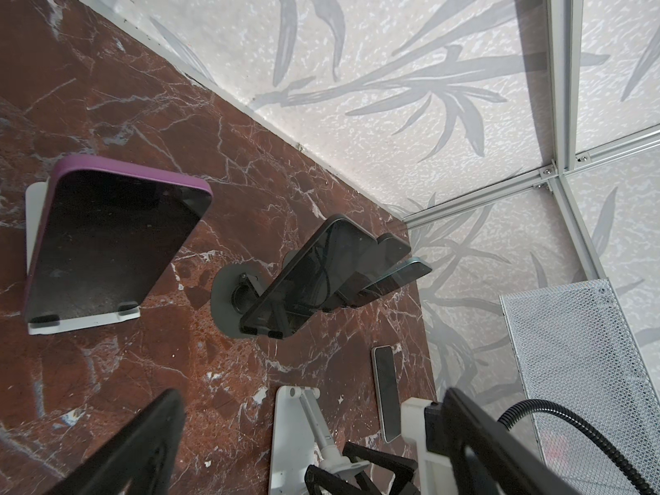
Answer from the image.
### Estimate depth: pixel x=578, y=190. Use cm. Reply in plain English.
The distance from the camera to pixel x=578, y=190 is 68.3 cm.

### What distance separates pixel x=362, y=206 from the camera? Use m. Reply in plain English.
The distance from the camera to pixel x=362, y=206 is 0.657 m.

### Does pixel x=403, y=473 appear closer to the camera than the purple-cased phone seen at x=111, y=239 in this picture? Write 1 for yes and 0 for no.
0

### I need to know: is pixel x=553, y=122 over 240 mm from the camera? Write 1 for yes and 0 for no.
1

